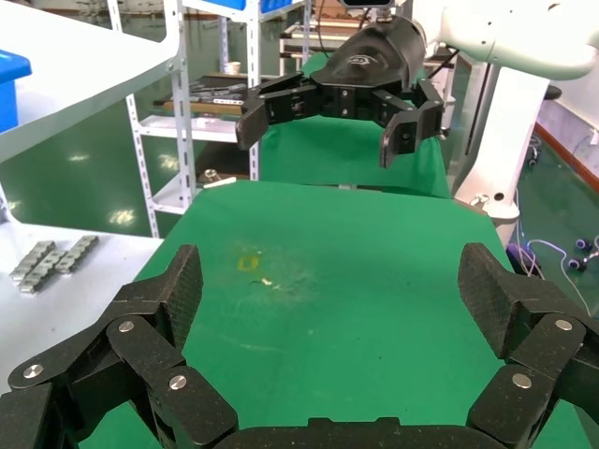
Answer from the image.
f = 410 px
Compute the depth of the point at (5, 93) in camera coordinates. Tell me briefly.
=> Somewhere near 35.2 centimeters.
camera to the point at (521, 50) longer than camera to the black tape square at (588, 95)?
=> No black tape square in view, so I can't say.
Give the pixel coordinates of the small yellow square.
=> (248, 263)
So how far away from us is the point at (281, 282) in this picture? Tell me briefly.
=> Its depth is about 60.7 centimeters.
